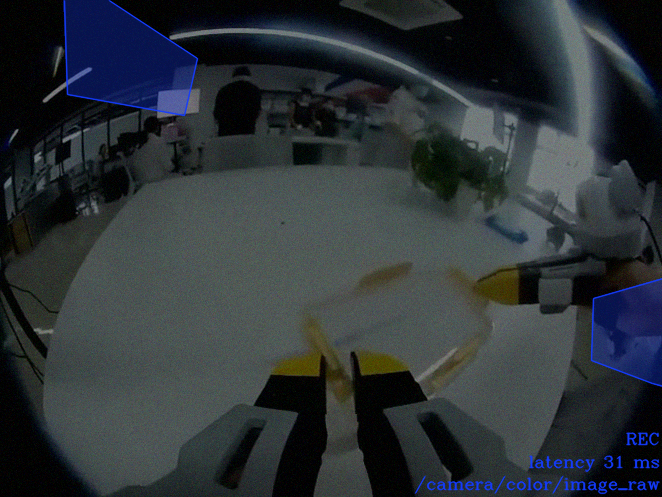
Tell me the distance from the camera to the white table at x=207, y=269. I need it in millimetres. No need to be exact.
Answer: 316
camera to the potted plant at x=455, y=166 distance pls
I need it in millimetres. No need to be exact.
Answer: 574
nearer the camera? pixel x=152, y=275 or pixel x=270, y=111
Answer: pixel x=152, y=275
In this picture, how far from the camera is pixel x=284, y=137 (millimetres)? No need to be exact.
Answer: 936
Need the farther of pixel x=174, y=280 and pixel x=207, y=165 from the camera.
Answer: pixel x=207, y=165
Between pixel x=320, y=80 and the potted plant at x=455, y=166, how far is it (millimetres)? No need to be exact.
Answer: 4581
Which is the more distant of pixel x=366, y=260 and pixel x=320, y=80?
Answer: pixel x=320, y=80
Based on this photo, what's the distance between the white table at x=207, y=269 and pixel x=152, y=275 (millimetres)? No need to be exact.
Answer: 113
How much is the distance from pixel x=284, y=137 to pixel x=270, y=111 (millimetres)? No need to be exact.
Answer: 3839
